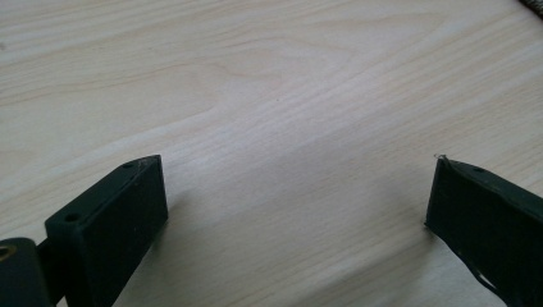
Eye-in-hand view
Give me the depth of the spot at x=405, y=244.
In camera coordinates, the spot at x=405, y=244 has a depth of 9.6 centimeters.
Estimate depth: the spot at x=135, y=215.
The camera sees the spot at x=135, y=215 at a depth of 7.2 centimeters.
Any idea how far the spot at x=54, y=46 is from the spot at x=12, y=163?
Between the spot at x=54, y=46 and the spot at x=12, y=163, the distance is 6.3 centimeters.
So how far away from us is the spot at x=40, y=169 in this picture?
The spot at x=40, y=169 appears at a camera distance of 10.7 centimeters.
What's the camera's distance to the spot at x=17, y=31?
From where the picture was taken, the spot at x=17, y=31 is about 14.0 centimeters away.
